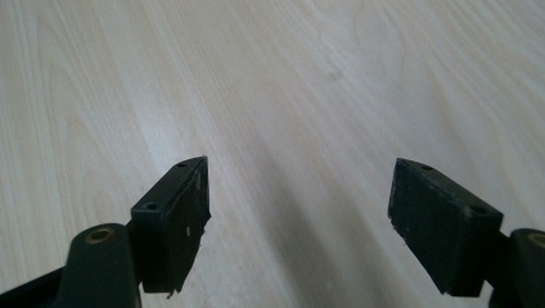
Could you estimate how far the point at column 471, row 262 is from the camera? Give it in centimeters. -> 6 centimeters or so.
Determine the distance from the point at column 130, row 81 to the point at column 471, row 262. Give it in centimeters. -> It's about 18 centimeters.
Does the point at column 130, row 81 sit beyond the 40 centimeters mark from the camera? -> no
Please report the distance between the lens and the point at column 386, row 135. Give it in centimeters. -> It's about 14 centimeters away.
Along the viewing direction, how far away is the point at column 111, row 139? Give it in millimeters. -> The point at column 111, row 139 sits about 160 millimeters away.
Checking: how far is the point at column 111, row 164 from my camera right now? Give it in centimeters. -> About 16 centimeters.
